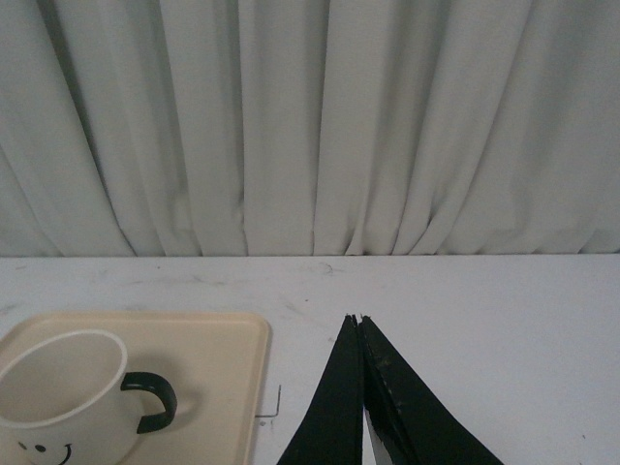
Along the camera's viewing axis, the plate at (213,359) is 42 cm out.
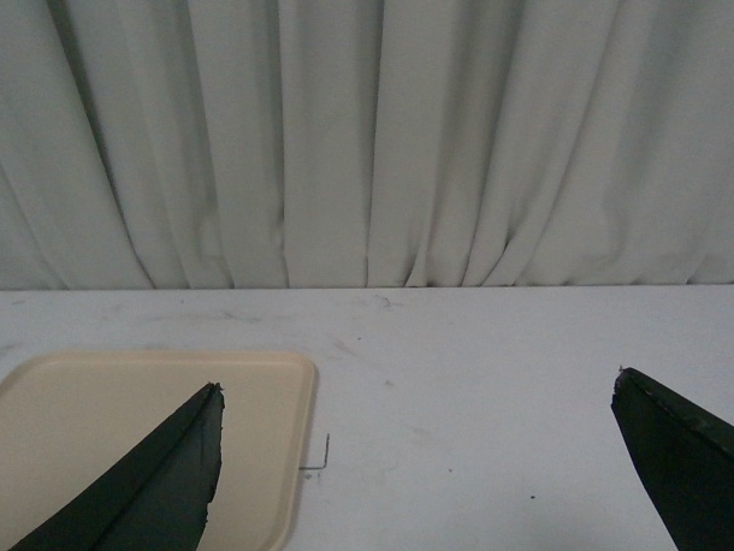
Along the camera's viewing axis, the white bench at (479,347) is 52 cm out.
